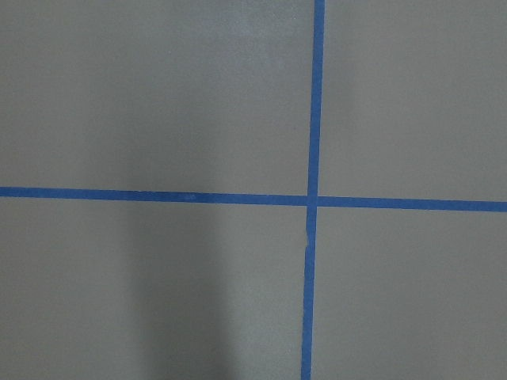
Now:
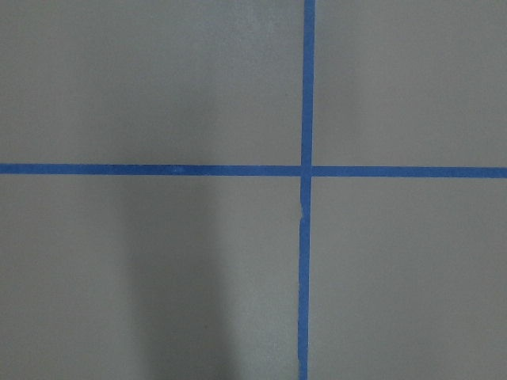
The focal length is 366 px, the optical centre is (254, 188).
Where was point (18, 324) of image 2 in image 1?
[30, 343]
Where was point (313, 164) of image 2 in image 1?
[319, 194]
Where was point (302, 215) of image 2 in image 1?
[307, 243]
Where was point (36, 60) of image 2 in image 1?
[58, 90]
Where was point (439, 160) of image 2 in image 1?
[438, 193]
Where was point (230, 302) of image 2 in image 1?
[237, 326]
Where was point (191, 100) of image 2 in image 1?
[204, 132]
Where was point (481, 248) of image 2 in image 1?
[477, 278]
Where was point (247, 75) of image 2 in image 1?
[258, 109]
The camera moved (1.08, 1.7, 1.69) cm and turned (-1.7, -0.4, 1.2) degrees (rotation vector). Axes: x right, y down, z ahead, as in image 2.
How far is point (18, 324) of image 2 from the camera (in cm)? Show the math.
Match in image 1: (30, 343)
Lens distortion: small
Corrected for the turn = (30, 343) rotated by (1.7, 0.4, -1.2) degrees = (39, 334)
Parallax in x = 39 - 18 = 21 px
Pixels from centre = 39 - 254 = -215 px
Depth = (focal length × move right - pixels from centre × move ahead) / parallax = (366 × 1.08 - (-215) × 1.69) / 21 = (395.28 - (-363.35)) / 21 = 758.63 / 21 = 36.1 cm
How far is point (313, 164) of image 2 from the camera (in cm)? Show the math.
Match in image 1: (319, 194)
Lens distortion: small
Corrected for the turn = (319, 194) rotated by (1.7, 0.4, -1.2) degrees = (322, 182)
Parallax in y = 182 - 164 = 18 px
Pixels from centre = 182 - 188 = -6 px
Depth = (focal length × move down - pixels from centre × move ahead) / parallax = (366 × 1.7 - (-6) × 1.69) / 18 = (622.2 - (-10.14)) / 18 = 632.34 / 18 = 35.1 cm
